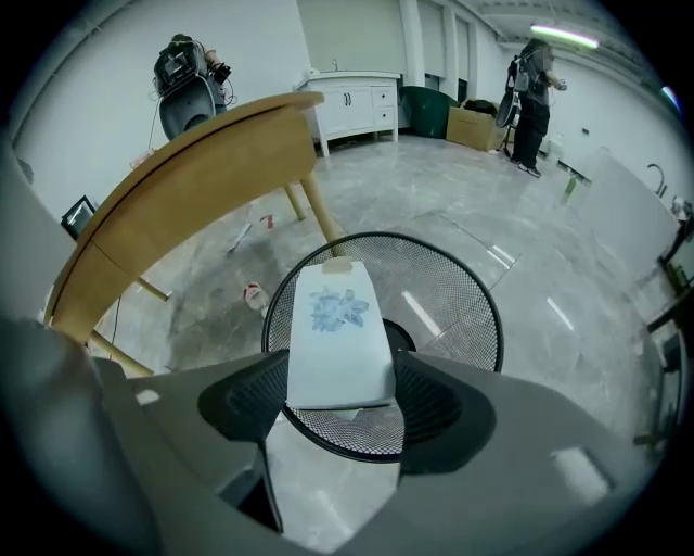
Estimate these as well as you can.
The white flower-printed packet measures 6.1 cm across.
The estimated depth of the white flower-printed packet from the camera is 10.2 cm.
